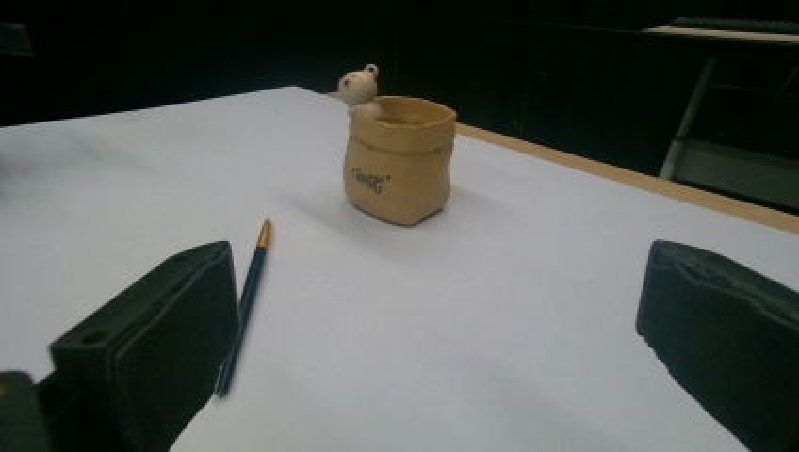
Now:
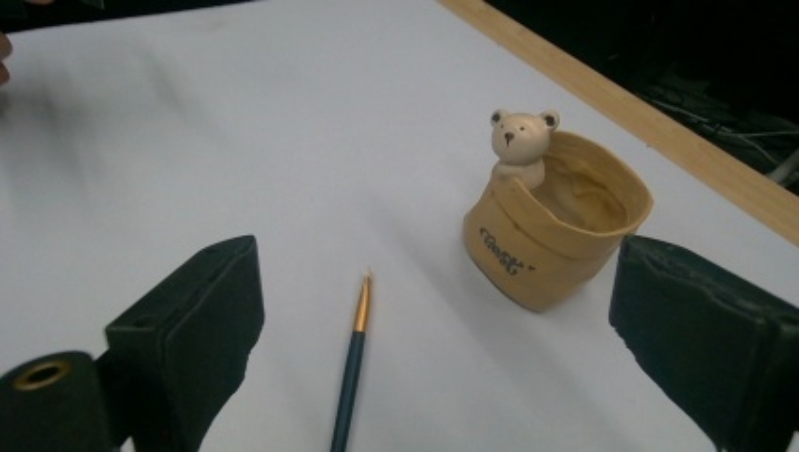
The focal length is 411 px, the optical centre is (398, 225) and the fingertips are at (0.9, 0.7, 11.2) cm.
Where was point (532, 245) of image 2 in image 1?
[382, 155]
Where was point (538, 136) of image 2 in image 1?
[366, 80]
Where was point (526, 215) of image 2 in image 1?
[370, 132]
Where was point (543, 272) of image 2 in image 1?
[397, 177]
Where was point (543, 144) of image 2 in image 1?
[372, 85]
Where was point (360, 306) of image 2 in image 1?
[262, 234]
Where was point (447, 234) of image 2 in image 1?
[335, 199]
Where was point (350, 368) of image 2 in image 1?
[253, 269]
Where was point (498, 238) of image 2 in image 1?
[361, 165]
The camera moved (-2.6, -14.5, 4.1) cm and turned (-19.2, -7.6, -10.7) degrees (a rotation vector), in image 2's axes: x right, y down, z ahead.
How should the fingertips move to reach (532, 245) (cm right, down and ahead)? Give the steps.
In image 1: (382, 155)
Lens distortion: small
Without the rotation = (382, 155) rotated by (19.2, 7.6, 10.7) degrees = (468, 2)
Parallax in y = 2 - 245 = -243 px
Pixels from centre = 2 - 225 = -223 px
Depth = (focal length * move down - pixels from centre * move ahead) / parallax = (411 * (-14.5) - (-223) * 4.1) / (-243) = (-5959.5 - (-914.3)) / (-243) = -5045.2 / (-243) = 20.8 cm
Right of the camera = (x - centre x) * depth / focal length = (532 - 398) * 20.8 / 411 = 6.8 cm
Down from the camera = (y - centre y) * depth / focal length = (245 - 225) * 20.8 / 411 = 1.0 cm
From the fingertips = (right, down, depth) - fingertips = (6.8, 1.0, 20.8) - (0.9, 0.7, 11.2) = (5.9, 0.3, 9.6) cm
Would closing now pinch that exact spot? no
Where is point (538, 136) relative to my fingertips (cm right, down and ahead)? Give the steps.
In image 1: (366, 80)
Lens distortion: small
Without the rotation = (366, 80) rotated by (19.2, 7.6, 10.7) degrees = (468, -102)
Parallax in y = -102 - 136 = -238 px
Pixels from centre = -102 - 225 = -327 px
Depth = (focal length * move down - pixels from centre * move ahead) / parallax = (411 * (-14.5) - (-327) * 4.1) / (-238) = (-5959.5 - (-1340.7)) / (-238) = -4618.8 / (-238) = 19.4 cm
Right of the camera = (x - centre x) * depth / focal length = (538 - 398) * 19.4 / 411 = 6.6 cm
Down from the camera = (y - centre y) * depth / focal length = (136 - 225) * 19.4 / 411 = -4.2 cm
From the fingertips = (right, down, depth) - fingertips = (6.6, -4.2, 19.4) - (0.9, 0.7, 11.2) = (5.7, -4.9, 8.2) cm
Would closing now pinch that exact spot? no
